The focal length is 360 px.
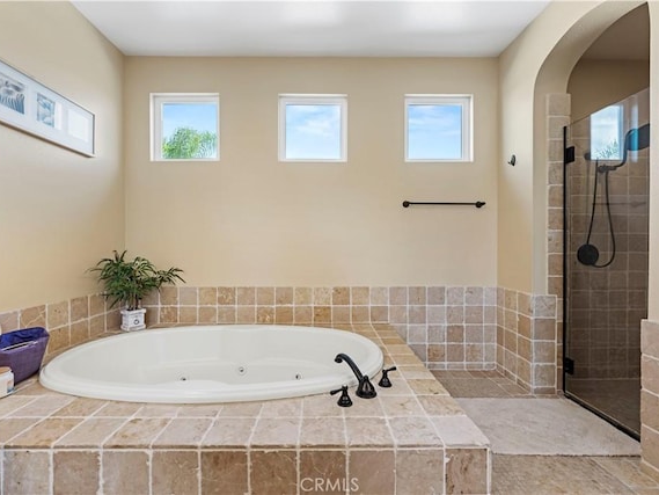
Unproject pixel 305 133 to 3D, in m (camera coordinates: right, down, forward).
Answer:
(-0.19, -0.87, 2.78)

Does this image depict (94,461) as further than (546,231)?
No

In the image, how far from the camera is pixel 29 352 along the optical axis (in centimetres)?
153

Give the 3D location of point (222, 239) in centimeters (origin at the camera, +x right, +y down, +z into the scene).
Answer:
(-80, -6, 269)

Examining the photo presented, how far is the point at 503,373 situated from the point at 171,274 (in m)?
2.53

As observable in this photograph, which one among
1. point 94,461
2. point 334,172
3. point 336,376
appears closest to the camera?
point 94,461

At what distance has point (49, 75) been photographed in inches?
74.2

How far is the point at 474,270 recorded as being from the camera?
9.10 ft

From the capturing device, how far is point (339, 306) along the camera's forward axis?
2715 mm

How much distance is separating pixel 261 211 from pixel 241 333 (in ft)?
2.95

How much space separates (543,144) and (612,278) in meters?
0.91

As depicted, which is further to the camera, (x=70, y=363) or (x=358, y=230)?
(x=358, y=230)

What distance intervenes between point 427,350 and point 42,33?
10.0ft

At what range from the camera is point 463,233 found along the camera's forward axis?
2770 millimetres

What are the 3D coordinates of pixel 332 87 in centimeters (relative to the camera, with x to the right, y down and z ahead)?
(2, -120, 271)

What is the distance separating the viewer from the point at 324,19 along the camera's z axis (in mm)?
2232

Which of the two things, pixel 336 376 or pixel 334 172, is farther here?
pixel 334 172

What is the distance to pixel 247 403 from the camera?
1.33 meters

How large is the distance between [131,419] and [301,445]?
61cm

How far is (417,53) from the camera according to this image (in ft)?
8.80

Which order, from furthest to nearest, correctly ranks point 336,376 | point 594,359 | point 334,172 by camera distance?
1. point 334,172
2. point 594,359
3. point 336,376

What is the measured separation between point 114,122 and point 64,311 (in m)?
1.35

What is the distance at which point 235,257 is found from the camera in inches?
106
